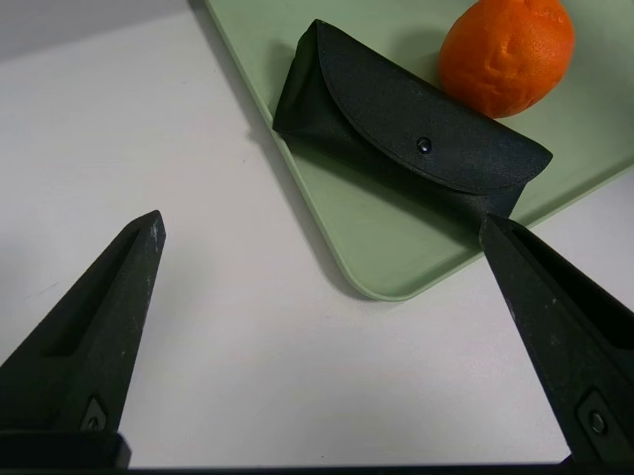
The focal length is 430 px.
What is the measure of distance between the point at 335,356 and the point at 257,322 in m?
0.050

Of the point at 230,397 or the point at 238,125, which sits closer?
the point at 230,397

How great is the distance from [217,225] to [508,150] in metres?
0.180

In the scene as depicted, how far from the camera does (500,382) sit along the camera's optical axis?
0.278 m

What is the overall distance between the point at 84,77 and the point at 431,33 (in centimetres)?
24.0

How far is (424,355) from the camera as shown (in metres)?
0.266

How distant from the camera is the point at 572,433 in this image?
8.8cm

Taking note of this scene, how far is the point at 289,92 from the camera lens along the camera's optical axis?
0.252 m

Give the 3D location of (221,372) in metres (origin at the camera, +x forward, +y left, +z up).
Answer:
(0.228, 0.052, -0.073)

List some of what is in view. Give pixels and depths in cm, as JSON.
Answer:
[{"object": "counter", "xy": [34, 164], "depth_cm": 22.2}]

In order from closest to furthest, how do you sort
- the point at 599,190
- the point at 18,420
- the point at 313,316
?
1. the point at 18,420
2. the point at 313,316
3. the point at 599,190

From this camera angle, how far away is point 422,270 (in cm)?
27.4

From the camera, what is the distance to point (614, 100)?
14.22 inches

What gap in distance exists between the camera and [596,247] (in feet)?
1.066

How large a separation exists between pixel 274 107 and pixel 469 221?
14.0 centimetres

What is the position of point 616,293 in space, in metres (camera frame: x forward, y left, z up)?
(0.322, -0.218, -0.041)

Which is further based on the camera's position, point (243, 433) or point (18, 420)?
point (243, 433)

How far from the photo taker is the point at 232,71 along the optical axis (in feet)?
0.881
